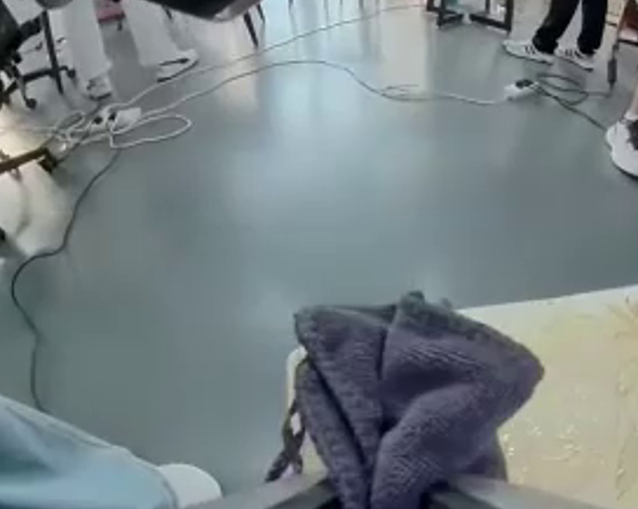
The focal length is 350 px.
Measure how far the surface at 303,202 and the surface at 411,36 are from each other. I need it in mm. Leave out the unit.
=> 1555
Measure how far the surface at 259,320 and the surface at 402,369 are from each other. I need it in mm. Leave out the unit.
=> 604
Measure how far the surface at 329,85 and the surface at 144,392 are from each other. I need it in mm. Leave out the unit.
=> 1274
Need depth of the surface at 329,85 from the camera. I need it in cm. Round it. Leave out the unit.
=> 139
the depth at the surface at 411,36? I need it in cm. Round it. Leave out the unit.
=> 182
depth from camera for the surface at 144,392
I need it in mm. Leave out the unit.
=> 596
